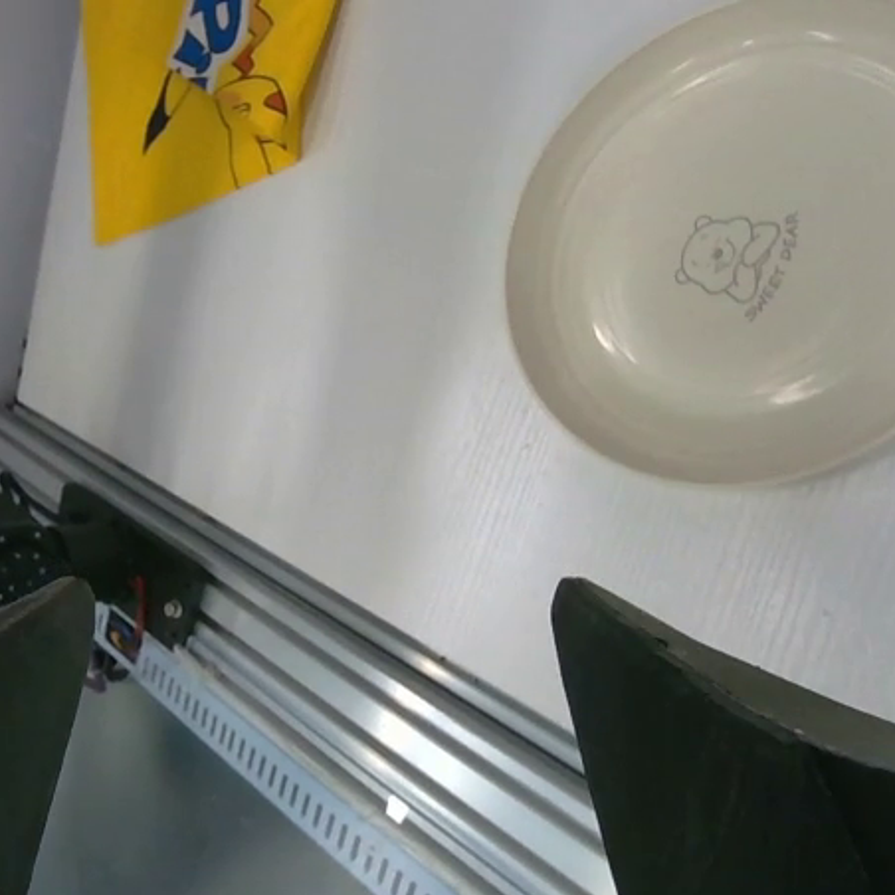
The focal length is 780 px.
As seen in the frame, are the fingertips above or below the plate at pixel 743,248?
below
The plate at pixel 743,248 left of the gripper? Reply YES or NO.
NO
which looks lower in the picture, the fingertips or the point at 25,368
the fingertips
